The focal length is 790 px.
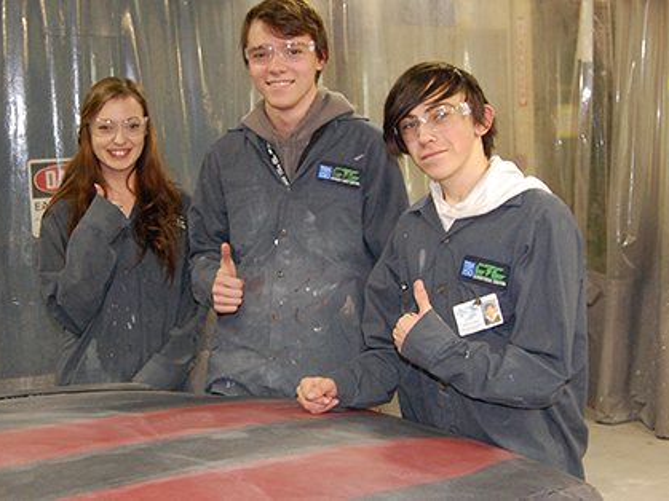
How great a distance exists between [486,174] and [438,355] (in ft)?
1.32

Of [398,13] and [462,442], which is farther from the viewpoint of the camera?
[398,13]

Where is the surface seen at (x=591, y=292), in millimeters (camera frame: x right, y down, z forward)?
(1321, 219, 4226)

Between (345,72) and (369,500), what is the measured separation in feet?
9.46

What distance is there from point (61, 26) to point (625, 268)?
2928 mm

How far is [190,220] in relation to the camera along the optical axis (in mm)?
2109

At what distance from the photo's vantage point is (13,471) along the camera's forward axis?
1.05 m

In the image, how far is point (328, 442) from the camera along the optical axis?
4.27ft

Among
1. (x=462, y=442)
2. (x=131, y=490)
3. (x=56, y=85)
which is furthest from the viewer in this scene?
(x=56, y=85)

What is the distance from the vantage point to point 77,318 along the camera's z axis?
2232 mm

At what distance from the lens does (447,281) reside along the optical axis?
5.25 feet

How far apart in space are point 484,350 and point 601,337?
2.91 m

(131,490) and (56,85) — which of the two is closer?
(131,490)

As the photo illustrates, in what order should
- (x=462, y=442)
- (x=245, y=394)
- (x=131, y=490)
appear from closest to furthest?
(x=131, y=490) < (x=462, y=442) < (x=245, y=394)

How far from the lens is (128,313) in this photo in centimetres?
226

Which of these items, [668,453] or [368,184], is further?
[668,453]

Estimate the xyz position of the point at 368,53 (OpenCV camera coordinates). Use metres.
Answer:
(0.15, -0.92, 3.71)

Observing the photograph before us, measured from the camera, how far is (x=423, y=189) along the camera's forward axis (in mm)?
3821

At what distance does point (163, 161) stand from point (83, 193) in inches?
14.4

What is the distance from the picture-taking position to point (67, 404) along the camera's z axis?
1.49 metres

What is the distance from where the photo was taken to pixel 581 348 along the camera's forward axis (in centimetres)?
155

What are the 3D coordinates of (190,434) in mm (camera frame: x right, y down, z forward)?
(-235, 302, 1279)

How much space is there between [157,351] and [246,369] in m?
0.45
